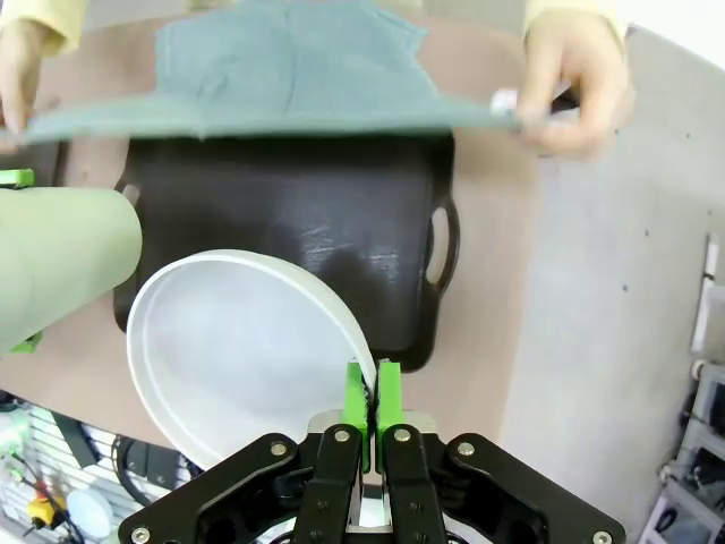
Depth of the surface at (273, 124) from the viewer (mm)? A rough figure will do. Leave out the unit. 442
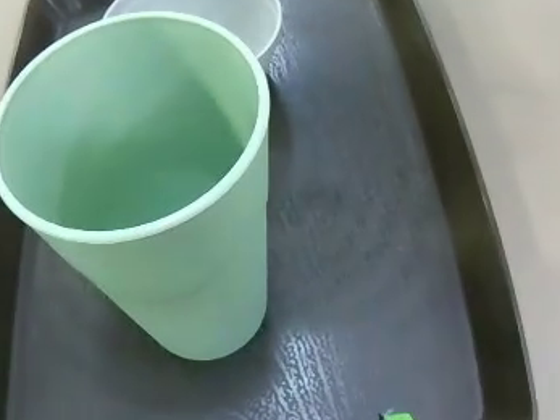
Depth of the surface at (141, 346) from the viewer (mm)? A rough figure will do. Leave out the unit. 296
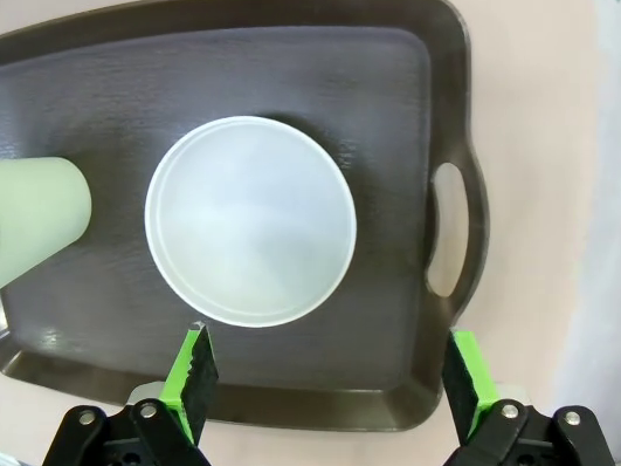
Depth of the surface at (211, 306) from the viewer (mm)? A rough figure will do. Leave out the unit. 238
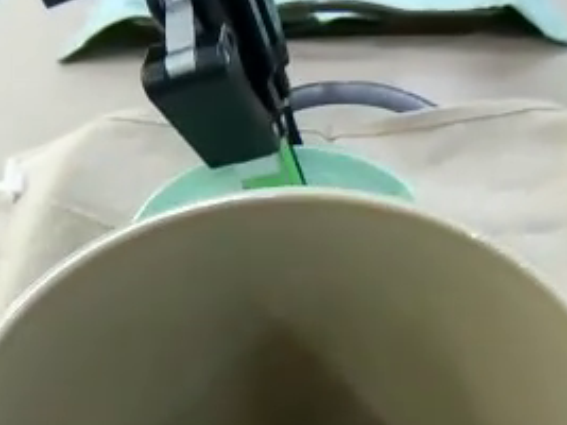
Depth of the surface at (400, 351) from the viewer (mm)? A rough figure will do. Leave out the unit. 131
